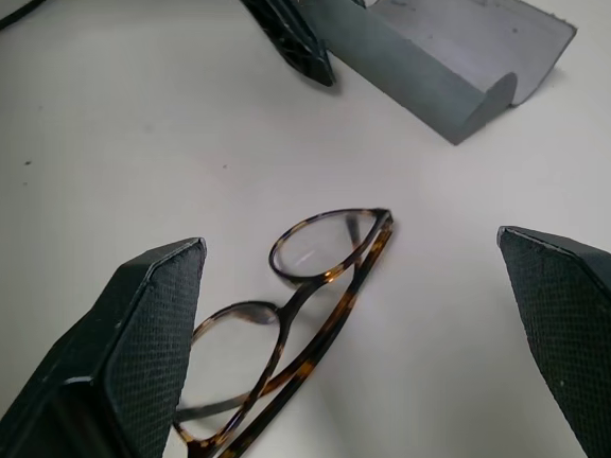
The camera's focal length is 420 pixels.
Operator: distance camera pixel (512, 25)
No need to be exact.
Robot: 11 inches
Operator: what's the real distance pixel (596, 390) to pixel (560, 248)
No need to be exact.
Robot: 1 inch
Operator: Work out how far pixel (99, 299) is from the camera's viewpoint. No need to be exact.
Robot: 3 inches
